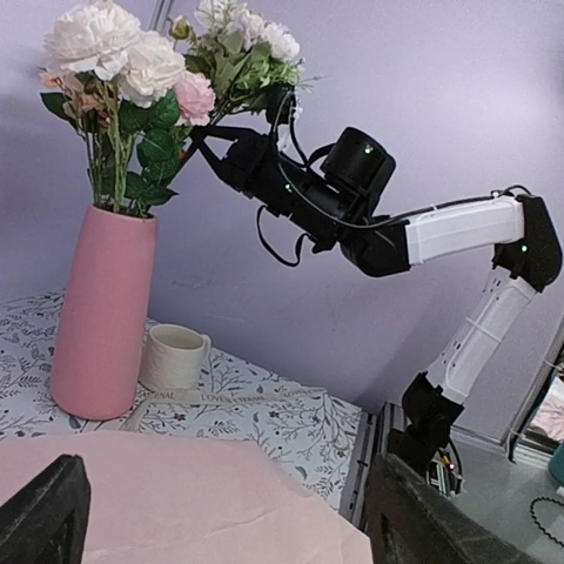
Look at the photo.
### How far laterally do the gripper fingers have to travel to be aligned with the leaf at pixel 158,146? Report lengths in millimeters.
71 mm left, more or less.

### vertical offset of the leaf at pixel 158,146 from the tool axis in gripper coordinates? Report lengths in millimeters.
In the end effector's frame, the vertical correction needed to align with the leaf at pixel 158,146 is 40 mm up.

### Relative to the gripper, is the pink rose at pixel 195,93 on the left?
yes

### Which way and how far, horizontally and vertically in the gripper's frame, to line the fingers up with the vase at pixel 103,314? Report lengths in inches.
To center the vase at pixel 103,314 on the tool axis, the gripper moves 5.6 in left and 5.7 in down.

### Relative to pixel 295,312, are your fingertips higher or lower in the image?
The fingertips are lower in the image.

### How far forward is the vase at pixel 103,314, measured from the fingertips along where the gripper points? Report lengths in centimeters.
That'd be 32.3 cm.

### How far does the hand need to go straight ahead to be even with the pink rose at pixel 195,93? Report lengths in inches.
Roughly 14.2 in.

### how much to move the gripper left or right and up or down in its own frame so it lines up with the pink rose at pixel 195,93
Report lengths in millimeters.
It's 33 mm left and 93 mm up in the gripper's frame.

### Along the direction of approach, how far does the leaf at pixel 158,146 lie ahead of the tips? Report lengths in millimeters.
Approximately 345 mm.

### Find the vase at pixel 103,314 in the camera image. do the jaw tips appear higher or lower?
In the camera image, the jaw tips appear lower than the vase at pixel 103,314.

